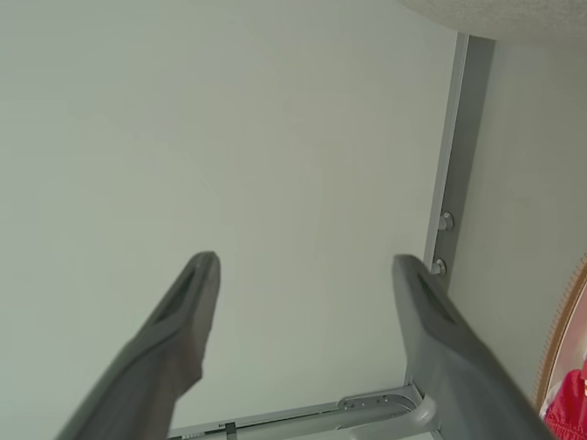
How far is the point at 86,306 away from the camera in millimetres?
751

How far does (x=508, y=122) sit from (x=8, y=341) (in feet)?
3.100

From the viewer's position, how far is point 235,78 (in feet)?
2.144

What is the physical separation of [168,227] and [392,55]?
1.474 ft

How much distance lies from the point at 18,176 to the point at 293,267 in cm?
47.0

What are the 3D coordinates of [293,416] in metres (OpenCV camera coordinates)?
(0.000, 0.463, 0.973)

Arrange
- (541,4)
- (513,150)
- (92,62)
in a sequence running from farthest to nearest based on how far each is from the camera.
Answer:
(513,150) > (92,62) > (541,4)

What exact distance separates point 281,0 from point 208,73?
0.142 metres

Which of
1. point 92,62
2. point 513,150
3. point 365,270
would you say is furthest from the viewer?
point 365,270

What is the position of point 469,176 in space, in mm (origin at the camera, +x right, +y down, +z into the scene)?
(336, -83, 830)

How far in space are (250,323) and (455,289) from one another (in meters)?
0.440

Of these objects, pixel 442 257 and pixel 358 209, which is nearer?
pixel 358 209

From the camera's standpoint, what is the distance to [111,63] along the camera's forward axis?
0.616 m

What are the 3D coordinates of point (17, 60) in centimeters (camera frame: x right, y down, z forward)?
(-37.3, -21.5, 59.0)

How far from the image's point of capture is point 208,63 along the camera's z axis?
63.8 cm

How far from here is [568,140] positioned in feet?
1.948

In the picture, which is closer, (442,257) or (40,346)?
(40,346)

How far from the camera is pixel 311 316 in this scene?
0.865 meters

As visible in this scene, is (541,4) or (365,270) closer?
(541,4)

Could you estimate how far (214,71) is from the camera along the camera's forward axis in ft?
2.114

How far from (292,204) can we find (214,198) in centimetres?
13.4

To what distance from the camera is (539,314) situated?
2.178 feet

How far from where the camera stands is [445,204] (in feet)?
2.933
